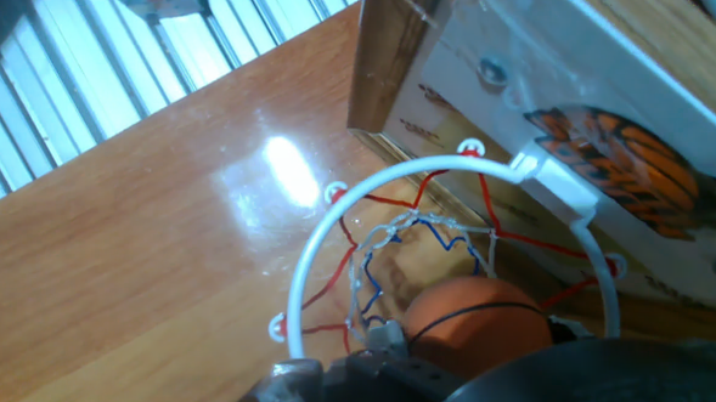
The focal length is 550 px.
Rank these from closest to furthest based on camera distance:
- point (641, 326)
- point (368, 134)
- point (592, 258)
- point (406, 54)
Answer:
point (592, 258) < point (406, 54) < point (641, 326) < point (368, 134)

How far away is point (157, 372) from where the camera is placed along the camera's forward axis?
492 millimetres

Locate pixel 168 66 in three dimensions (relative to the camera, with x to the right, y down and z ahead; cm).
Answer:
(-16.8, -12.0, 49.8)

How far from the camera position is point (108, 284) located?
493 millimetres

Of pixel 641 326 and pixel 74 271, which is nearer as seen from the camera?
pixel 641 326

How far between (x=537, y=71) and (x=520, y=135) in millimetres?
54

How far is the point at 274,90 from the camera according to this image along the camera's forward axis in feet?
1.619

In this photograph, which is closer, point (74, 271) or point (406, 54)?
point (406, 54)

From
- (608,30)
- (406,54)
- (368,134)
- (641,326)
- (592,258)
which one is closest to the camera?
(608,30)

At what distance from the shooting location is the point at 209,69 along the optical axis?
1.631 feet

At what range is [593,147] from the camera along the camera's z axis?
7.76 inches

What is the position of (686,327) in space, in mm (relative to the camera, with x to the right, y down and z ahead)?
(188, 72, 309)

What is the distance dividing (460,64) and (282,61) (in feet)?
0.992

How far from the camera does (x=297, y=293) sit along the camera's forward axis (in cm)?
23.9

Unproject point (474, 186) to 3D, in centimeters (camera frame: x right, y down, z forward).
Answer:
(8.2, -1.0, 38.4)

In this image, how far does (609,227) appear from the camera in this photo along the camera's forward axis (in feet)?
0.824

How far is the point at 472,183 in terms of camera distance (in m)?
0.386

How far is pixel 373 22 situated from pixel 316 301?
29.6cm

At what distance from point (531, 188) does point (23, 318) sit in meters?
0.460

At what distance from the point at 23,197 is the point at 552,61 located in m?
0.481

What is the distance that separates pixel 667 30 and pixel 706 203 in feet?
0.218

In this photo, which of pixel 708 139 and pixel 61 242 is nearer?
pixel 708 139

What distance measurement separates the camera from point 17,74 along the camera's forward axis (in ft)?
1.637
